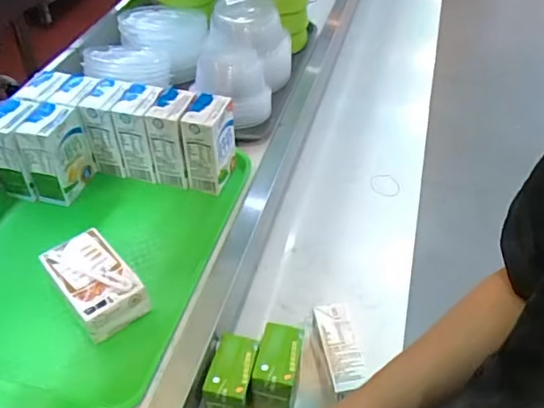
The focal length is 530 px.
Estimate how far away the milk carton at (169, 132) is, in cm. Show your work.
Opposite edges: (170, 88), (164, 184)
Physical span: about 12.0 cm
Span in pixels = sqrt((170 - 164)^2 + (184 - 88)^2) = 96 px
Distance = focal length * physical span / span in pixels = 530 * 12.0 / 96 = 66.2 cm
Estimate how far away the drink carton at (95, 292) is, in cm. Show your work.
Opposite edges: (69, 239), (126, 325)
Physical span: about 10.6 cm
Span in pixels = sqrt((126 - 69)^2 + (325 - 239)^2) = 103 px
Distance = focal length * physical span / span in pixels = 530 * 10.6 / 103 = 54.5 cm
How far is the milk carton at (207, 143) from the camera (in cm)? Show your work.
Opposite edges: (204, 93), (212, 194)
Physical span: about 12.5 cm
Span in pixels = sqrt((212 - 204)^2 + (194 - 93)^2) = 101 px
Distance = focal length * physical span / span in pixels = 530 * 12.5 / 101 = 65.6 cm
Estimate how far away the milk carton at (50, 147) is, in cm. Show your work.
Opposite edges: (39, 103), (76, 198)
Physical span: about 12.4 cm
Span in pixels = sqrt((76 - 39)^2 + (198 - 103)^2) = 102 px
Distance = focal length * physical span / span in pixels = 530 * 12.4 / 102 = 64.4 cm
